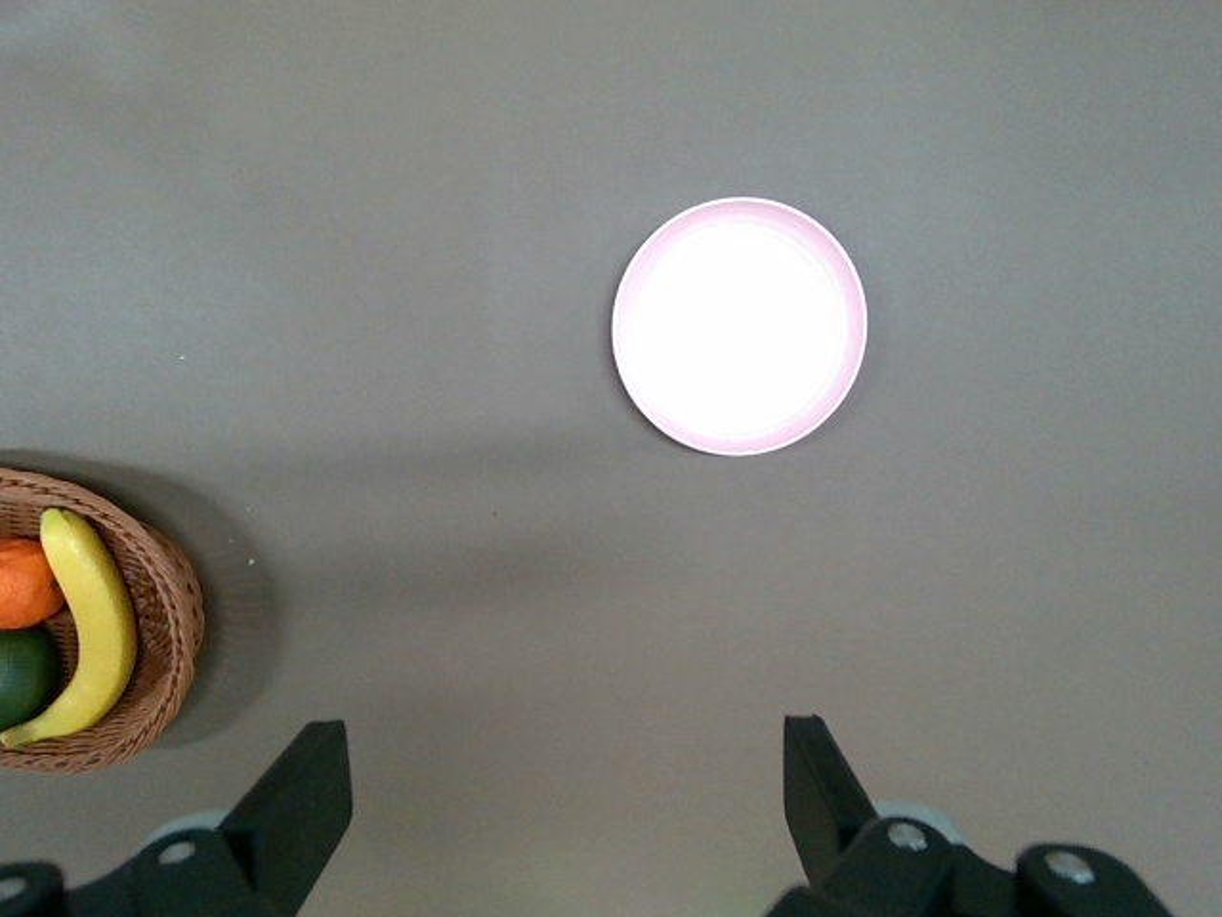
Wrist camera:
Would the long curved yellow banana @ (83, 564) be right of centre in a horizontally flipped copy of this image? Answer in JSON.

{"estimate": "yes"}

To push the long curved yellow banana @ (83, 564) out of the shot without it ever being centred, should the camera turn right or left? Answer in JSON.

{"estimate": "right"}

